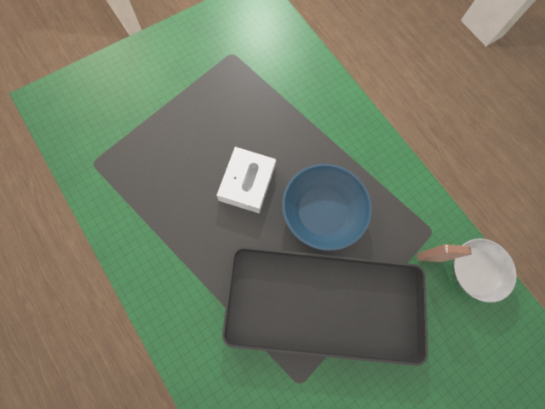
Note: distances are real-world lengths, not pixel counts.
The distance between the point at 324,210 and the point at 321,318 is 170 mm.
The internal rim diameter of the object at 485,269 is 92 mm.
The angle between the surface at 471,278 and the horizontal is 0°.
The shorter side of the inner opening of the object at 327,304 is 136 mm.
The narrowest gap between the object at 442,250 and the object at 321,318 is 16 mm.
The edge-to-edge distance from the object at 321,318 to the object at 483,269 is 47 mm.
